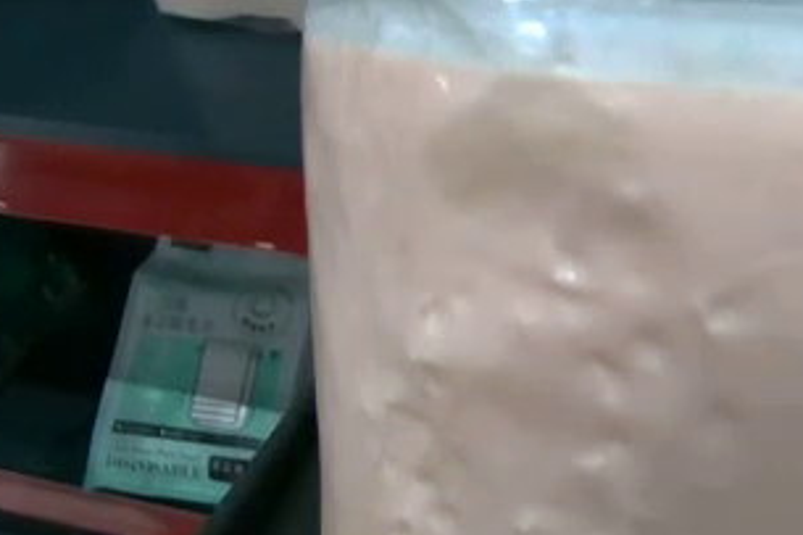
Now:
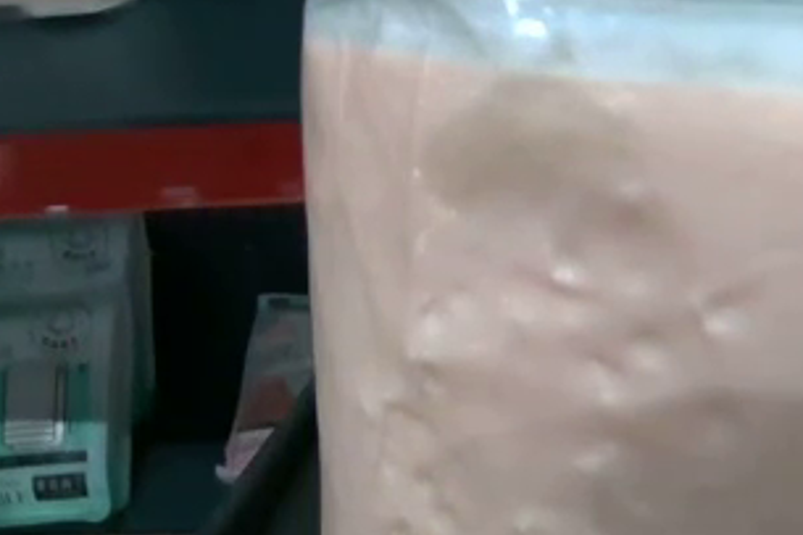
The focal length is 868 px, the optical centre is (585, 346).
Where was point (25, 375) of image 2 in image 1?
[221, 352]
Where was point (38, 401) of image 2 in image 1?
[228, 381]
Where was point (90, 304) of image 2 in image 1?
[292, 292]
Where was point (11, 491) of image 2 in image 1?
[189, 465]
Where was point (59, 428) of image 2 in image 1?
[242, 411]
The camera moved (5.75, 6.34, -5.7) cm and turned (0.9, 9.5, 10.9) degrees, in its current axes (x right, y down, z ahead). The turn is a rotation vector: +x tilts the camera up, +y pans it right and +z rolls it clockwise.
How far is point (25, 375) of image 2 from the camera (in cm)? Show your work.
Match in image 1: (221, 352)
Lens distortion: small
Without the rotation = (221, 352) rotated by (-0.9, -9.5, -10.9) degrees = (48, 456)
Disparity in y = 456 - 375 = 81 px
Pixels from centre = 456 - 346 = 110 px
Depth = (focal length * move down - pixels from centre * move ahead) / disparity = (868 * 6.34 - 110 * (-5.7)) / 81 = (5503.12 - (-627)) / 81 = 6130.12 / 81 = 75.7 cm
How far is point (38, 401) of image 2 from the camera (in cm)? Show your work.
Match in image 1: (228, 381)
Lens distortion: small
Without the rotation = (228, 381) rotated by (-0.9, -9.5, -10.9) degrees = (62, 486)
Disparity in y = 486 - 401 = 85 px
Pixels from centre = 486 - 346 = 140 px
Depth = (focal length * move down - pixels from centre * move ahead) / disparity = (868 * 6.34 - 140 * (-5.7)) / 85 = (5503.12 - (-798)) / 85 = 6301.12 / 85 = 74.1 cm
